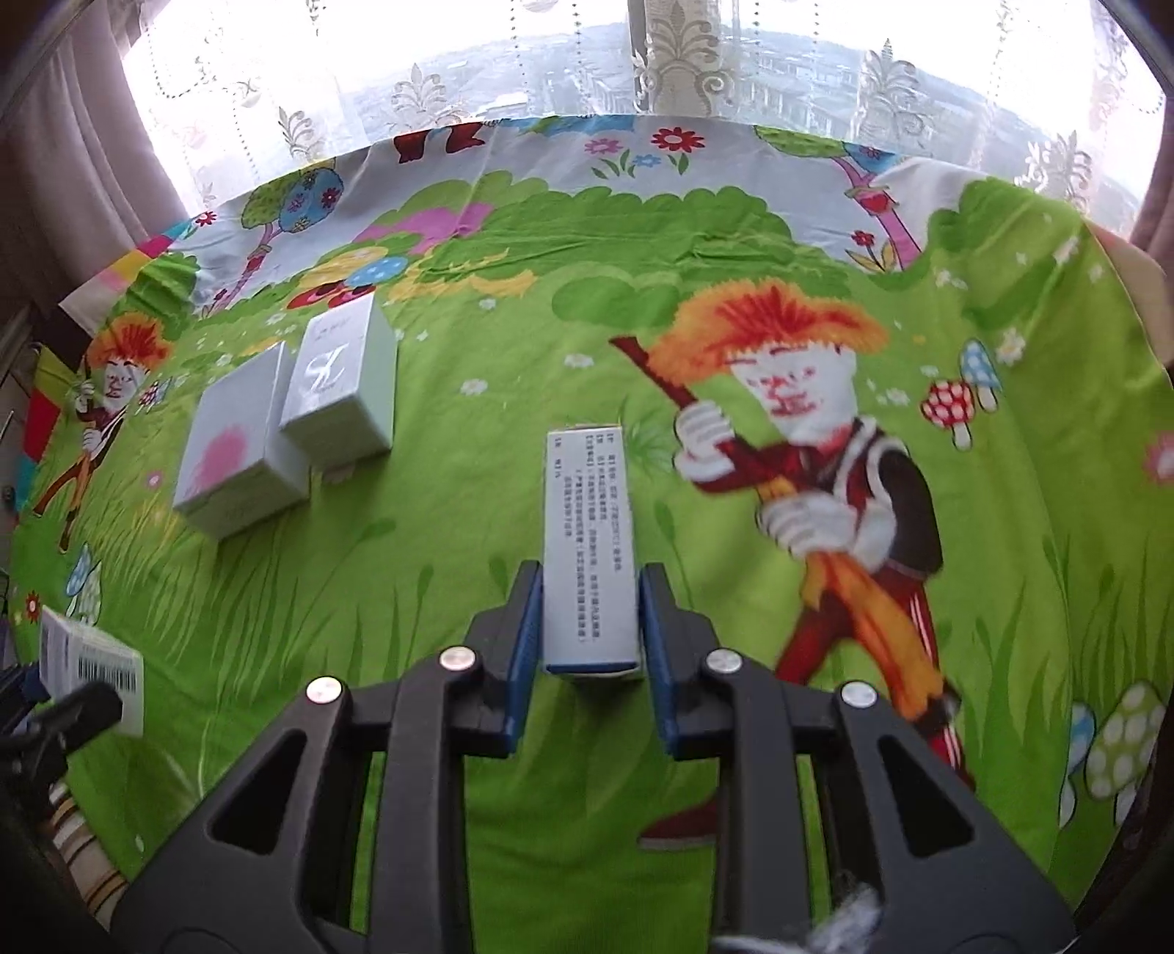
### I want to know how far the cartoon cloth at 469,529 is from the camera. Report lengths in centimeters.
16.1 centimeters

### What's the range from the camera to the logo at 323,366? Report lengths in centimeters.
17.2 centimeters

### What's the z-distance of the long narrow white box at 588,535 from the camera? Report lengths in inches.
4.5 inches

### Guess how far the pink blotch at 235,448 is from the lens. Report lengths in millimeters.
152 millimeters

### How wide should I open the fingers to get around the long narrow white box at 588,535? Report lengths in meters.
0.023 meters

